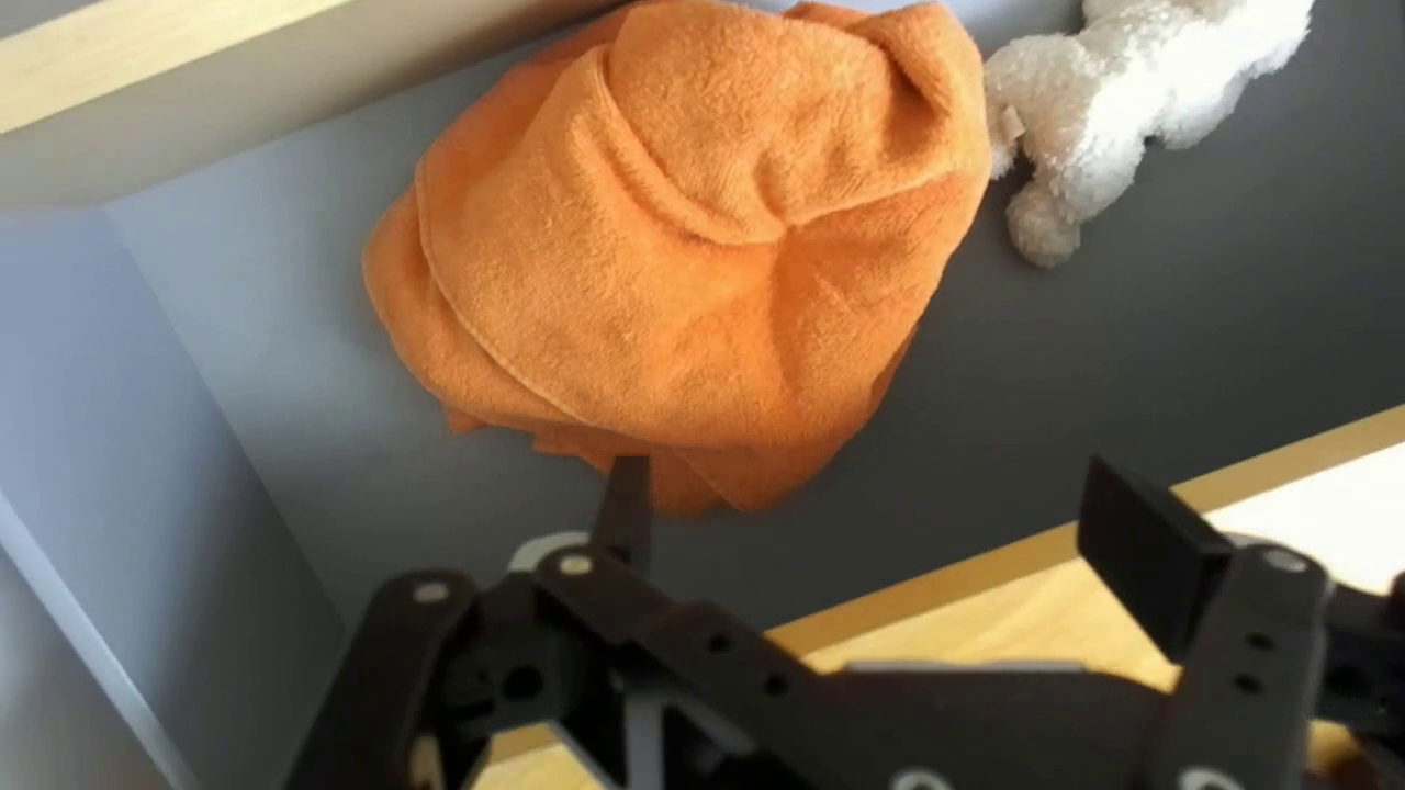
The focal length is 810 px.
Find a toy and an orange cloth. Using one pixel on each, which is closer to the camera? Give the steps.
Toy: at (1134, 80), depth: about 39.0 cm
Orange cloth: at (665, 239), depth: about 32.5 cm
Compare the depths: 32.5 < 39.0
Answer: orange cloth
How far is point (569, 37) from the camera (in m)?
0.384
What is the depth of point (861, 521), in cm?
46.5
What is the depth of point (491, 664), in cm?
11.0
